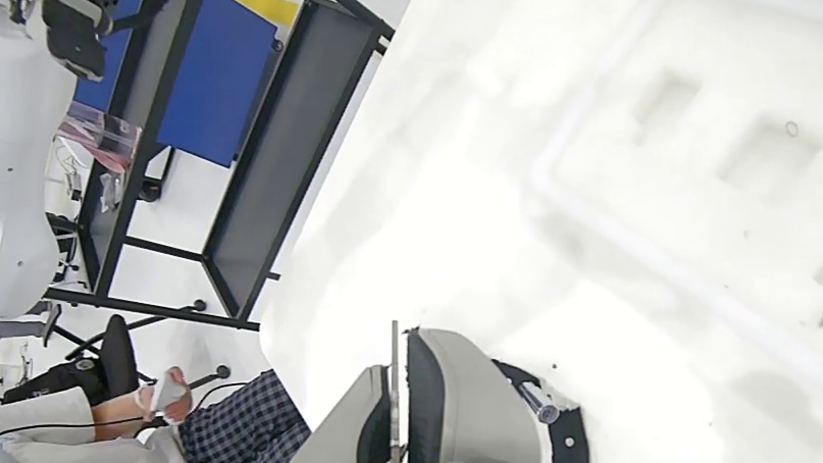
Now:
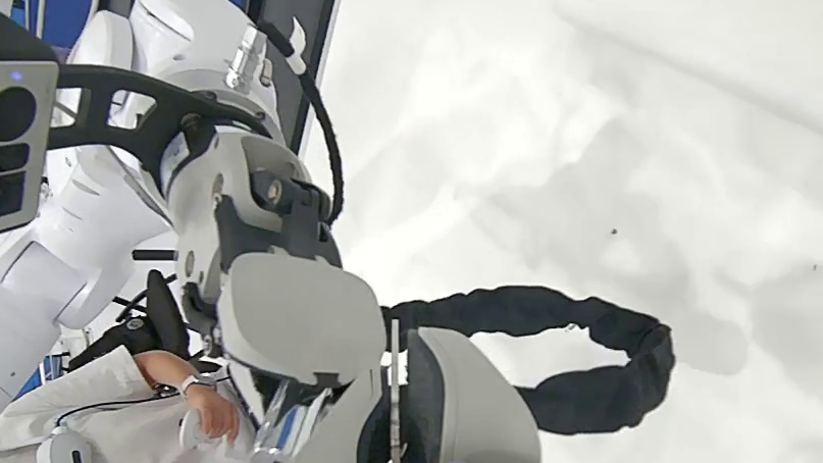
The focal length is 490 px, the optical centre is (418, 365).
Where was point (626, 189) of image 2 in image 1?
[568, 333]
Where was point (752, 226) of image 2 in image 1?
[664, 382]
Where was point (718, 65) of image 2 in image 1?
[646, 254]
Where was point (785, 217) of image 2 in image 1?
[690, 379]
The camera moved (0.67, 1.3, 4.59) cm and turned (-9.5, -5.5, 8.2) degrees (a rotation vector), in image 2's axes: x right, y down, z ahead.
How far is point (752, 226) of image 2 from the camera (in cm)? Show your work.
Match in image 1: (664, 382)
Lens distortion: too large to triangulate
Estimated depth ≈ 30.9 cm
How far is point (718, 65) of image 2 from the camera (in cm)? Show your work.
Match in image 1: (646, 254)
Lens distortion: too large to triangulate
Estimated depth ≈ 28.2 cm
